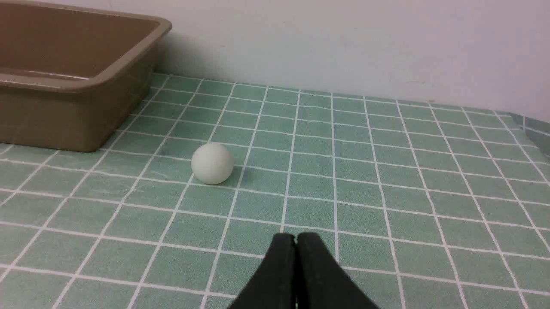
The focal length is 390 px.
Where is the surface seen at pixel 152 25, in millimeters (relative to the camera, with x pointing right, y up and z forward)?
(-159, 172, 502)

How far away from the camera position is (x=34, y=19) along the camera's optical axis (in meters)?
0.506

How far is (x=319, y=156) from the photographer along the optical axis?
0.446m

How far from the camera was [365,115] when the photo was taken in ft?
1.777

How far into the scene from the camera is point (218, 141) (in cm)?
44.7

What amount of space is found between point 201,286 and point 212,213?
0.256ft

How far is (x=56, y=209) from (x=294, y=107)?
31.5cm

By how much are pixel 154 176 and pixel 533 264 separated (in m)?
0.358

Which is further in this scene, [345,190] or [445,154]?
[445,154]

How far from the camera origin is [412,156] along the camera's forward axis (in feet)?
1.541

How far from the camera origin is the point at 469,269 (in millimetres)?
333

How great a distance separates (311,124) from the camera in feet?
1.654

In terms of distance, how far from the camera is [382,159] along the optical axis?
457 mm

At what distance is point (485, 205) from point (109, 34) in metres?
0.499

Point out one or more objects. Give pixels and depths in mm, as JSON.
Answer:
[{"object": "plain ball", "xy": [212, 163], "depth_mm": 363}]

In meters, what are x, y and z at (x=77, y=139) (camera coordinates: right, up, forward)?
(-0.196, 0.020, 0.386)

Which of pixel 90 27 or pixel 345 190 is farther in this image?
pixel 90 27

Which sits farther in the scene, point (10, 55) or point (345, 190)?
point (10, 55)
